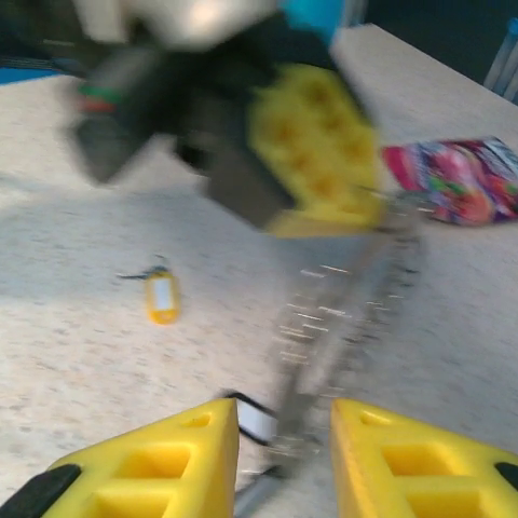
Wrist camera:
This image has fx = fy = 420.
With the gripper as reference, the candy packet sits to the right.
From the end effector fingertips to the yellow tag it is 26.2 centimeters.
